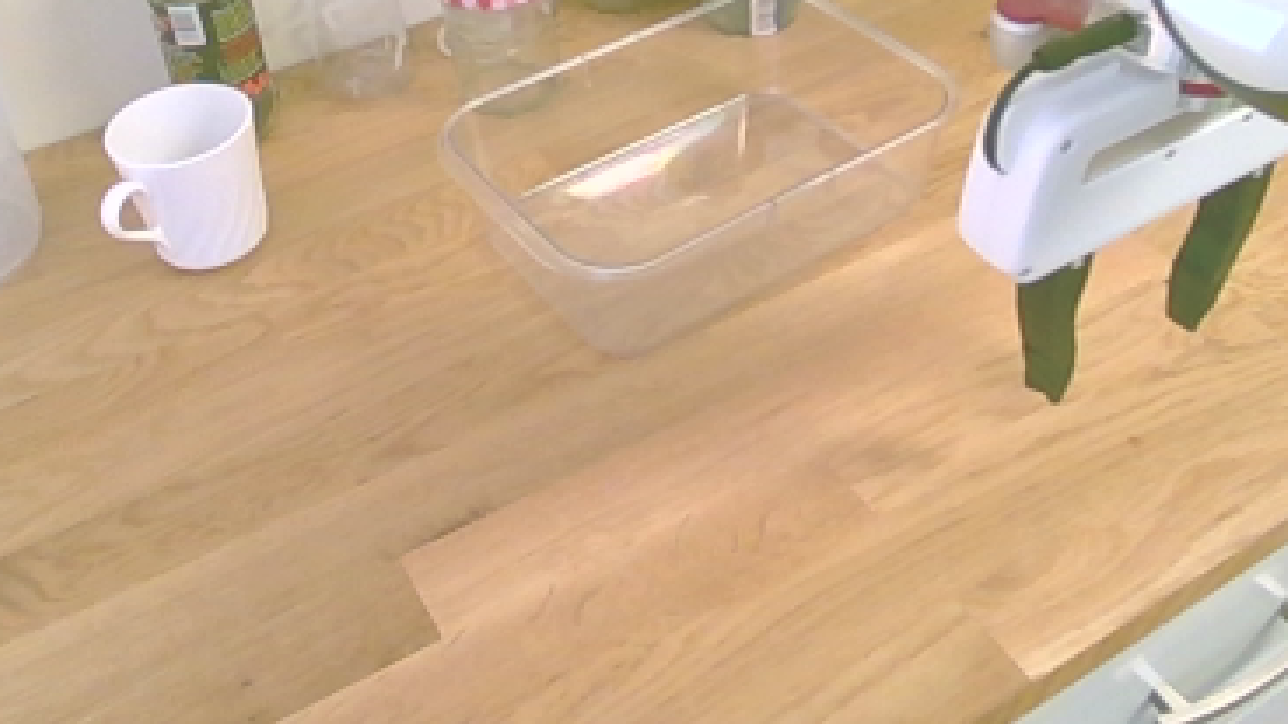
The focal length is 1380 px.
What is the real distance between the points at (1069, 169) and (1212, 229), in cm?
14.8
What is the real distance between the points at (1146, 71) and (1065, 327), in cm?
12.1
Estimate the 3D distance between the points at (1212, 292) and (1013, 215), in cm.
17.3
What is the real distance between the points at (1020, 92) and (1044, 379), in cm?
17.3
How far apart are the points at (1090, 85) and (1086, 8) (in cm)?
4.0
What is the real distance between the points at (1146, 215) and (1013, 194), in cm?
7.7
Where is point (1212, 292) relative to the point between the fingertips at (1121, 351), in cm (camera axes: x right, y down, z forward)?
3.9, -2.8, -0.7
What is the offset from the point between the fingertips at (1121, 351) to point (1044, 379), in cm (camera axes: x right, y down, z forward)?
-4.2, 0.9, -2.2
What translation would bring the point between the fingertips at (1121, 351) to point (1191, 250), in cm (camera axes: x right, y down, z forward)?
3.0, -4.7, -0.4
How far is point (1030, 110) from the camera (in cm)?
50.1
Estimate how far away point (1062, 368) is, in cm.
59.2
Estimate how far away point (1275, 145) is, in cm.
57.4
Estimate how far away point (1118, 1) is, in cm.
50.6
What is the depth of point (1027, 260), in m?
0.523
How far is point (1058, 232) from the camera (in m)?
0.524
